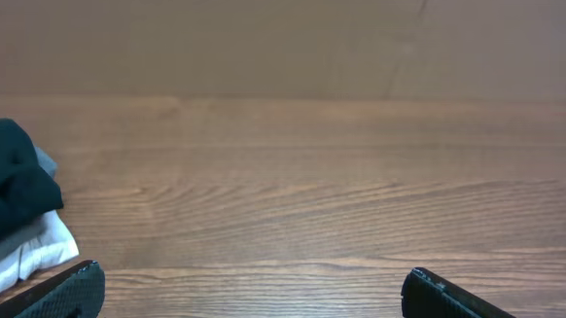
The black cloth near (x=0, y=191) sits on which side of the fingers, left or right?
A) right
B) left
B
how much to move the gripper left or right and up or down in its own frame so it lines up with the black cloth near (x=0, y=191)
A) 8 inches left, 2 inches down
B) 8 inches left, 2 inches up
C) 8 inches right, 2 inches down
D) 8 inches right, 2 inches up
A
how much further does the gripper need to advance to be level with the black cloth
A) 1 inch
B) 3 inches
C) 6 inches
C
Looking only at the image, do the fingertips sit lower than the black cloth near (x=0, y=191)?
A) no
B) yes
B
